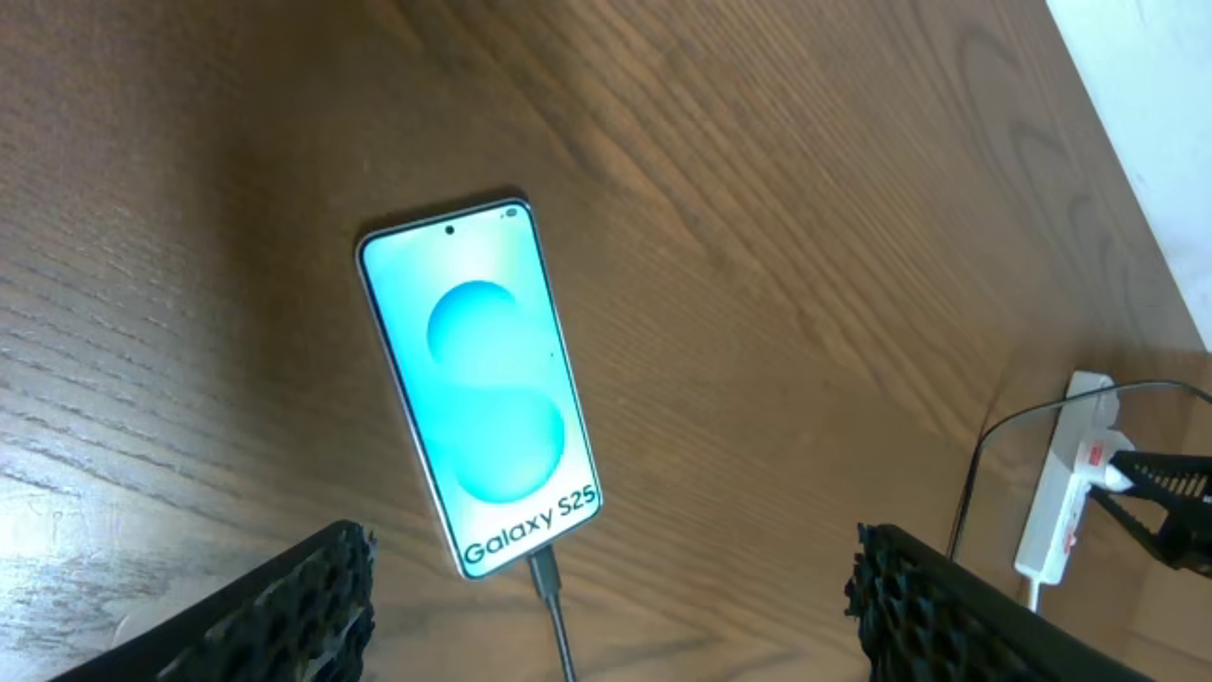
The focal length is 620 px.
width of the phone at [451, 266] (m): 0.067
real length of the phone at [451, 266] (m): 0.144
